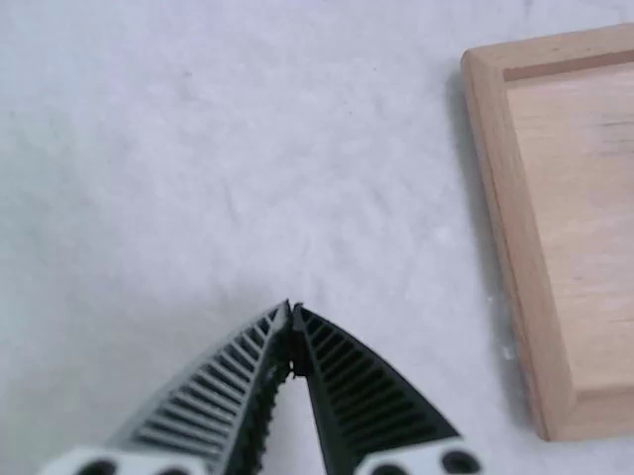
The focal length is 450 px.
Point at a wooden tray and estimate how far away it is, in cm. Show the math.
Location: (551, 98)
Opposite edges: (548, 37), (548, 438)
Size in the image = 438 - 37 = 401 px
Real size: about 12.3 cm
Distance from the camera = focal length * real size / size in the image = 450 * 12.3 / 401 = 13.8 cm
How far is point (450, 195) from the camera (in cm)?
13.9
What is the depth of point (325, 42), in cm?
15.3
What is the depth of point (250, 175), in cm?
14.6
